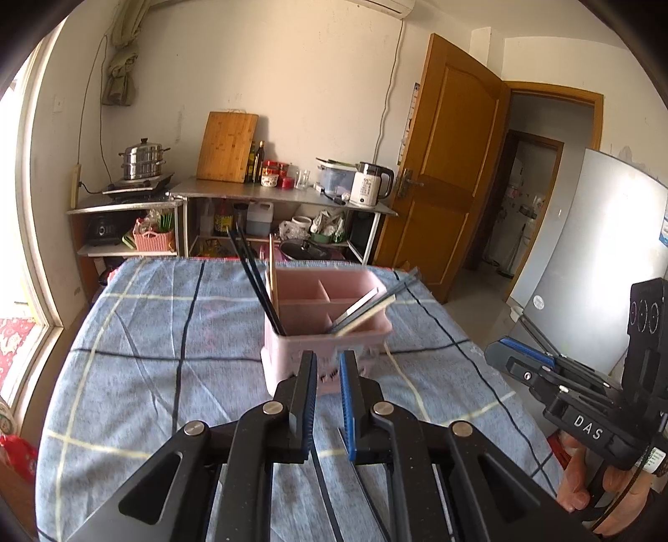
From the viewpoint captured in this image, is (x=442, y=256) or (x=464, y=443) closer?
(x=464, y=443)

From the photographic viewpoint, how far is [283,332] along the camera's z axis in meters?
0.263

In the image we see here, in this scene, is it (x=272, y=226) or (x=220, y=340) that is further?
(x=272, y=226)

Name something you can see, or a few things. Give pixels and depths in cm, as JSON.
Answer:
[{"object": "pink divided caddy", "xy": [326, 322], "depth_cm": 31.5}, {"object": "wooden door", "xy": [446, 166], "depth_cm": 136.2}, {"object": "cloth-covered table", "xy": [138, 375], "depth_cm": 26.6}]

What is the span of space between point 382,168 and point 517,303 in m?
2.273

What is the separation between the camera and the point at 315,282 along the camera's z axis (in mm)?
339

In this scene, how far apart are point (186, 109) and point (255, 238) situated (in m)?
0.983

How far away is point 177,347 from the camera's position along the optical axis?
1.080ft

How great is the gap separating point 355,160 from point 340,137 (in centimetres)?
19.4

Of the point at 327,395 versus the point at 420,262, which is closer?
the point at 327,395

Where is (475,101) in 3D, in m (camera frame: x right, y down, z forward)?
(0.943, -1.241, 1.123)

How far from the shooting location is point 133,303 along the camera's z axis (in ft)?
1.233

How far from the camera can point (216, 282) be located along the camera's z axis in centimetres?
49.2

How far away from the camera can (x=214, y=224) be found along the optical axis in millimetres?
1406

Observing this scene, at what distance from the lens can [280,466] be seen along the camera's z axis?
0.751 feet

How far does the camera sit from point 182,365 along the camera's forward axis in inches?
12.05

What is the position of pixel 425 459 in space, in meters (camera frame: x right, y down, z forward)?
(0.025, 0.045, 0.055)

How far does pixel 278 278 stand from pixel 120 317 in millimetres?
309
